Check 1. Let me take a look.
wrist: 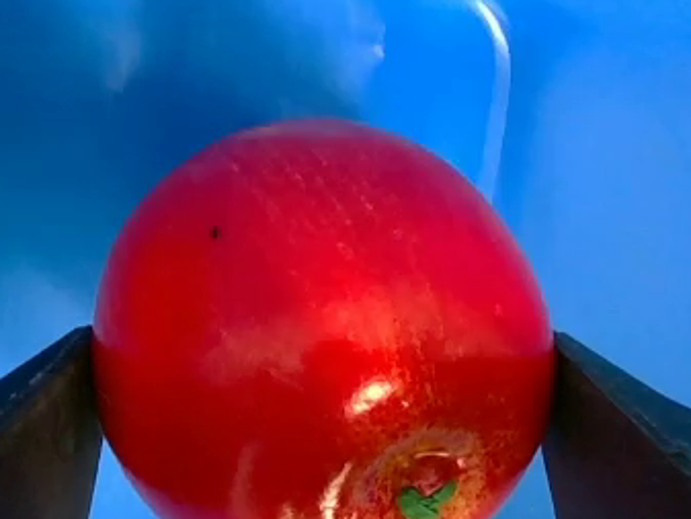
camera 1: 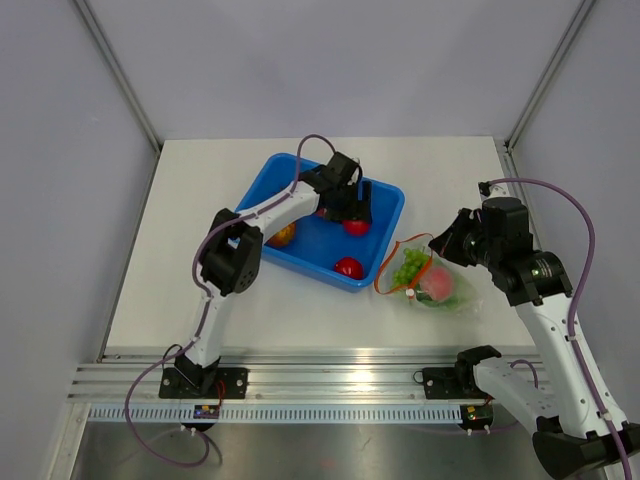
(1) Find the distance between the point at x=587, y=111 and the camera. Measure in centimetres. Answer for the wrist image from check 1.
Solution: 18.3 cm
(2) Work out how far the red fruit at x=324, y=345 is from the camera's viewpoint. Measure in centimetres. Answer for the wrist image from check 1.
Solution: 10.1 cm
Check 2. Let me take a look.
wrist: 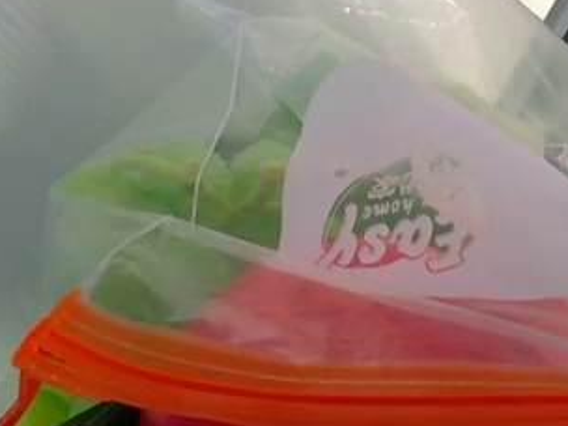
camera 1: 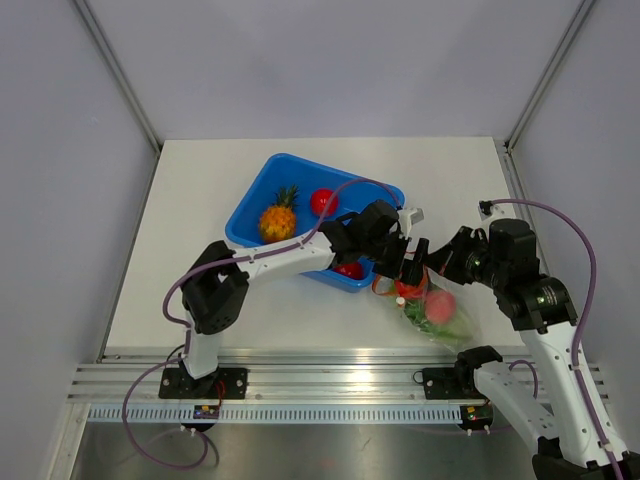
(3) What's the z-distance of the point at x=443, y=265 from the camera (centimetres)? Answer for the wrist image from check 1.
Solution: 10.9 cm
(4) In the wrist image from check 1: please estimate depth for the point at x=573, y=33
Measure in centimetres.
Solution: 18.0 cm
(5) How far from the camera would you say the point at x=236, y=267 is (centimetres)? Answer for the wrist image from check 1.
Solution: 10.5 cm
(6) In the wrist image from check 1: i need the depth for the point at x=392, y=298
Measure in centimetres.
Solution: 10.4 cm
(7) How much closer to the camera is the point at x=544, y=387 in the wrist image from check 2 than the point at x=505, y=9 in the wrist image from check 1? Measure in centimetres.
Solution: 9.3 cm
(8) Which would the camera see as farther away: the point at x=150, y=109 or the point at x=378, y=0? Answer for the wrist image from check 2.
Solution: the point at x=378, y=0
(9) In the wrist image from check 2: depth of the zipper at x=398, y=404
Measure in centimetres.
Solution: 9.4 cm
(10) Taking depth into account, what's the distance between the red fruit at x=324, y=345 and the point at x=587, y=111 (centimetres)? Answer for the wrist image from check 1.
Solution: 11.0 cm
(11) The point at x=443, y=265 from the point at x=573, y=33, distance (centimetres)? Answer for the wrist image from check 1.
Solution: 9.6 cm
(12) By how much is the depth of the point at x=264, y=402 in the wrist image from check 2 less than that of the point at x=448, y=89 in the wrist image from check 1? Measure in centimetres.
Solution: 9.7 cm
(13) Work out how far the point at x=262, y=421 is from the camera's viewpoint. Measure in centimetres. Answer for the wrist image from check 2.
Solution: 9.7 cm
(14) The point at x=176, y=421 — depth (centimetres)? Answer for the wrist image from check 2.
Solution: 11.1 cm
